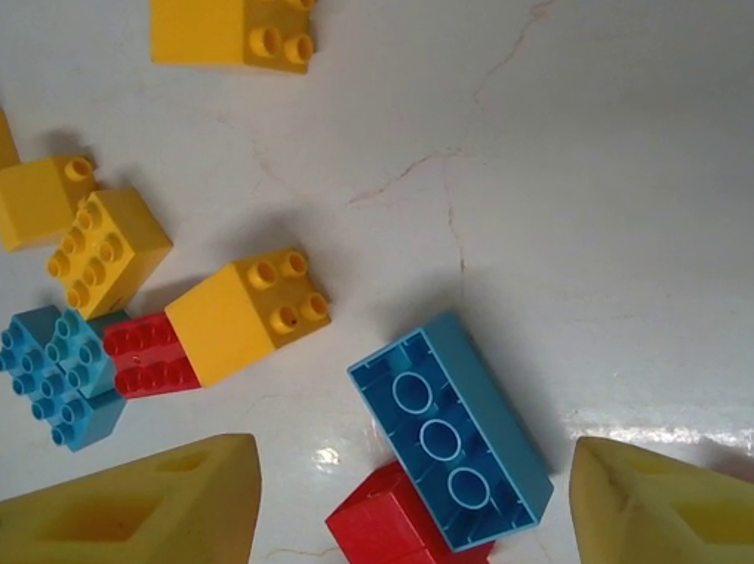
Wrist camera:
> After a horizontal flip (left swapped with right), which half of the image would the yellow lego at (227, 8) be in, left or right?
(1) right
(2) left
1
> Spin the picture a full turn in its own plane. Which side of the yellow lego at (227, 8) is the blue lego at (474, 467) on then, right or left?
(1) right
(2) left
1
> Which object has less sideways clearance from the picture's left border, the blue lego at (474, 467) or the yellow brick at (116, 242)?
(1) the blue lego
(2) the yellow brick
2
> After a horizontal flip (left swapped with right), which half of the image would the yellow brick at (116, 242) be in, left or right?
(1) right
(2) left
1
